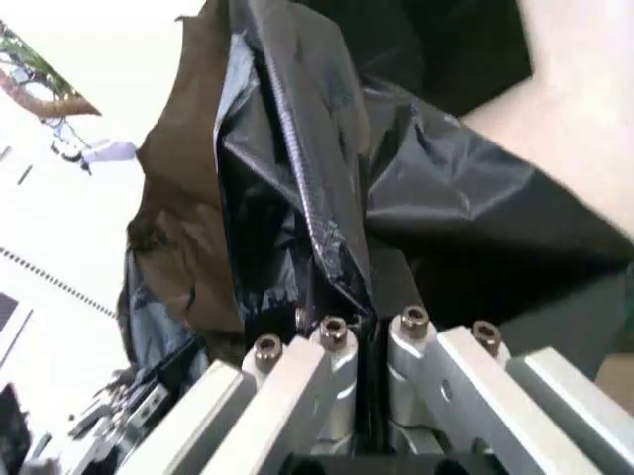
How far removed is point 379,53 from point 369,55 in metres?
0.014

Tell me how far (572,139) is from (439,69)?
0.724ft

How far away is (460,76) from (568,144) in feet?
0.660

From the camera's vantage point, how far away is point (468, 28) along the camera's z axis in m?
0.354

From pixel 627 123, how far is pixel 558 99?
0.090 metres

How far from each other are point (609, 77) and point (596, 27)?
6.0cm

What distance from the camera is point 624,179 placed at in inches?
18.21

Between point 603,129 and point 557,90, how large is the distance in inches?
3.25

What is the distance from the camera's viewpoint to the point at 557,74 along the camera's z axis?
15.56 inches

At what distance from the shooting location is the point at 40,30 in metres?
0.535

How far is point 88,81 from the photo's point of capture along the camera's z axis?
0.592m

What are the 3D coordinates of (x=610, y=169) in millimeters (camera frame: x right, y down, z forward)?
(429, -74, 458)

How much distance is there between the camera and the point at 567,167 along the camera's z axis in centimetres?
47.5

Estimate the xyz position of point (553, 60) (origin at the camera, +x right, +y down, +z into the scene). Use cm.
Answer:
(29.2, -16.2, 38.7)

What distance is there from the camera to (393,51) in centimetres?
39.5

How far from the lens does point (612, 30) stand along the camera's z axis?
35.2 cm

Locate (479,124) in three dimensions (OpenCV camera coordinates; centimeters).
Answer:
(24.3, -12.5, 46.6)

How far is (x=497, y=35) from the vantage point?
13.79 inches
